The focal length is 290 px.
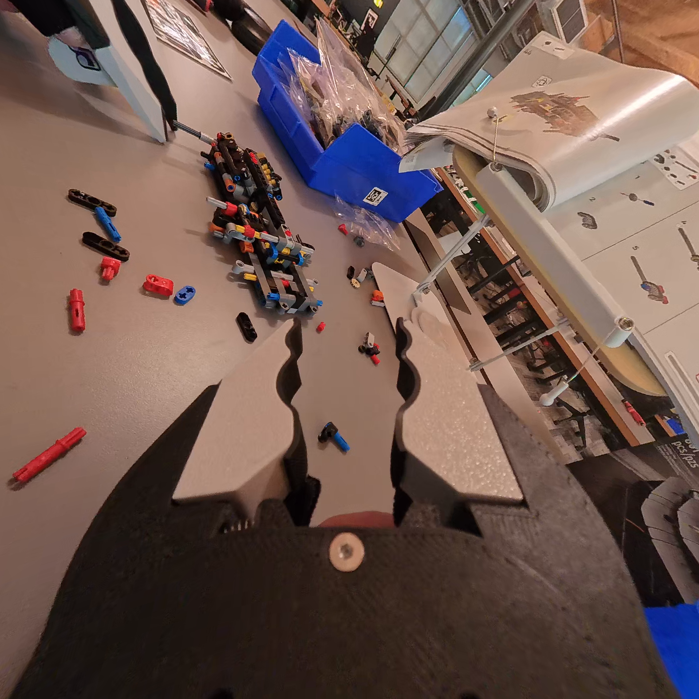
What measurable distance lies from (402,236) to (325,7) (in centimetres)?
161.9

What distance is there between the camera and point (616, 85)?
1.001 ft

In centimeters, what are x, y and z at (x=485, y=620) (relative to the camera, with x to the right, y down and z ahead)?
(2.0, 3.9, 4.2)

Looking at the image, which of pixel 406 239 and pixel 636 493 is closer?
pixel 636 493

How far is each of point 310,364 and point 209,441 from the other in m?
0.166

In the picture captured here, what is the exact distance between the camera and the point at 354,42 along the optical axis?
427.5cm

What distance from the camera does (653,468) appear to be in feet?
1.245

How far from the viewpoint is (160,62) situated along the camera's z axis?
251mm

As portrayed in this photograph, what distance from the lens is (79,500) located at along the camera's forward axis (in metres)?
0.117

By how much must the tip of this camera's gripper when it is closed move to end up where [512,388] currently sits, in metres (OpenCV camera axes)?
(0.295, 0.085, 0.381)

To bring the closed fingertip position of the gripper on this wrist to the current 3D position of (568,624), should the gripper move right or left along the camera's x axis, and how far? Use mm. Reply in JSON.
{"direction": "right", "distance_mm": 31}

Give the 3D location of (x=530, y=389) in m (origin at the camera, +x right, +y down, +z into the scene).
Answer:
(2.102, 0.458, 3.403)

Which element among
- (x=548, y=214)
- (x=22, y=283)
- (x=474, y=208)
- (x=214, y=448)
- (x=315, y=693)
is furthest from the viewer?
(x=474, y=208)

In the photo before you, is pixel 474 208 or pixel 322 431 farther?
pixel 474 208

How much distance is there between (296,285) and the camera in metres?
0.258

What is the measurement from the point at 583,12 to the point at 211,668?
6.756 metres

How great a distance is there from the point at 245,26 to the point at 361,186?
0.436 m

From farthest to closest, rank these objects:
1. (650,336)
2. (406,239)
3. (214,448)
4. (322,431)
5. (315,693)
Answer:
(406,239)
(650,336)
(322,431)
(214,448)
(315,693)

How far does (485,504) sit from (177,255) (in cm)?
23.5

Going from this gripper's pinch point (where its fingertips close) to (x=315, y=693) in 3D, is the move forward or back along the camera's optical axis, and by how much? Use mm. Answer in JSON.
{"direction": "back", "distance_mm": 116}

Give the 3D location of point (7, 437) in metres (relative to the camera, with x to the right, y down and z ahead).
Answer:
(-0.132, 0.034, 0.113)

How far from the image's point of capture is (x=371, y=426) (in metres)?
0.247

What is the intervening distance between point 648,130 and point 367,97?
33.3 cm

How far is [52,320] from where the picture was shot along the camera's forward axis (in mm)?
143

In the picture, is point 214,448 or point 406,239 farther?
point 406,239

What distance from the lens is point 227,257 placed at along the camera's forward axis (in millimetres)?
242

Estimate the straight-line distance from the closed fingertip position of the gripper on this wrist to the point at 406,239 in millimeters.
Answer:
503
